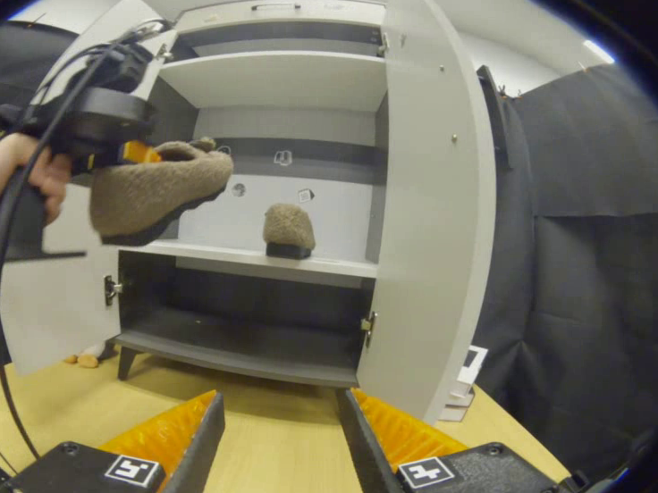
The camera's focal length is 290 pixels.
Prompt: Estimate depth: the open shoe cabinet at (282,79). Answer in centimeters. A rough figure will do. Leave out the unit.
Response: 55

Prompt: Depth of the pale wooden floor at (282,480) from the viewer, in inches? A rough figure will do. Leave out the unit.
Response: 10

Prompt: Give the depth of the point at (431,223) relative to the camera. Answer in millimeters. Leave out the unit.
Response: 254

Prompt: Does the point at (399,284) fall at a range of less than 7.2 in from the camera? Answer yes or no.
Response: No

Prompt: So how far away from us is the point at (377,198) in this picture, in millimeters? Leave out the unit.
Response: 617

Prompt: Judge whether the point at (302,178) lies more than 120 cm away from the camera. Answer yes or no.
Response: No

